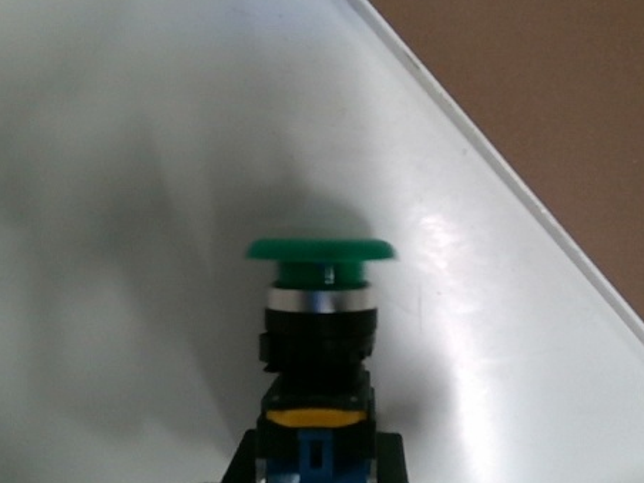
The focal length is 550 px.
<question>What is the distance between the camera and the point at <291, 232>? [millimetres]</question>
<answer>166 mm</answer>
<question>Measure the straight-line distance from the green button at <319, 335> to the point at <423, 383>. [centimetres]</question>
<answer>5.2 cm</answer>
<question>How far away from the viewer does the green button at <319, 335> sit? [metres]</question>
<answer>0.132 m</answer>
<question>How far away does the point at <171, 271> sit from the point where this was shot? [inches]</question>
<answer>6.6 in</answer>
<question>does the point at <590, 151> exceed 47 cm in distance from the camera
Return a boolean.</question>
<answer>false</answer>
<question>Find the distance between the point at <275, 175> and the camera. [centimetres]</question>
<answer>16.6 cm</answer>
